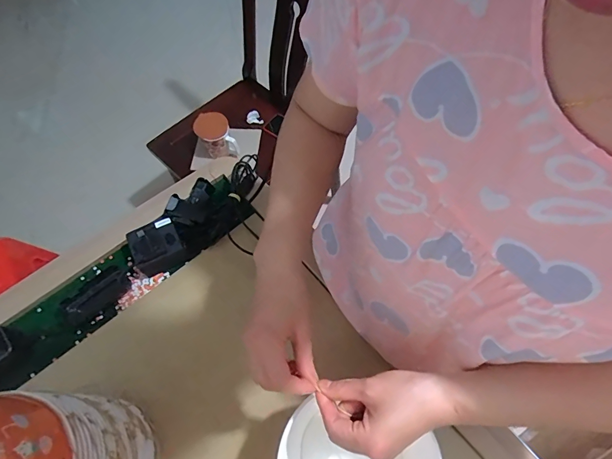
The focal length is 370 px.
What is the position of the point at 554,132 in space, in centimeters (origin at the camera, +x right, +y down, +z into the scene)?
(13.7, -5.3, 20.2)

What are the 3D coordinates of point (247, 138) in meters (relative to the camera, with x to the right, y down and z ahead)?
(-0.183, -0.288, 1.160)

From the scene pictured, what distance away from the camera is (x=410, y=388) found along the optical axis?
316 millimetres

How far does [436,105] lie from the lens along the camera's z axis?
24.8cm

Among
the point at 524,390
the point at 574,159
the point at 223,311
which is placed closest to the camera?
the point at 574,159

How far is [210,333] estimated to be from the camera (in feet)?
1.911

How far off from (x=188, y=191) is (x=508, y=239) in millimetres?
582

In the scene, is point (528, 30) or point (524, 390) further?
point (524, 390)

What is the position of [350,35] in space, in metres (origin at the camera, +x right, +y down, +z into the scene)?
(0.034, -0.147, 0.278)

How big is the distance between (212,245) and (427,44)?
48.2 cm

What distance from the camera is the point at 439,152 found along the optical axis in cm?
25.9

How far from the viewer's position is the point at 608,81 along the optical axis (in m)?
0.176

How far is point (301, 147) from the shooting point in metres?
0.425

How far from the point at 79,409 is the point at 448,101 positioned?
1.511ft

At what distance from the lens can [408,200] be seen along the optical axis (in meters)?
0.295

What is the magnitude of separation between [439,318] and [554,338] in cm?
10.5

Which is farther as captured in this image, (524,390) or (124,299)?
(124,299)

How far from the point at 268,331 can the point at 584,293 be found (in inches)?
9.30

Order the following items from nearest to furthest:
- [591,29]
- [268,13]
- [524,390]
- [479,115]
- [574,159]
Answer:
1. [591,29]
2. [574,159]
3. [479,115]
4. [524,390]
5. [268,13]

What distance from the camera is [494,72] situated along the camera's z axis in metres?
0.212

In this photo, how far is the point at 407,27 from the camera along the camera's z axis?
24.1cm

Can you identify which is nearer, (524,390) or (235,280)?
(524,390)

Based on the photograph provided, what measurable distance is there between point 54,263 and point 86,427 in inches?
13.57
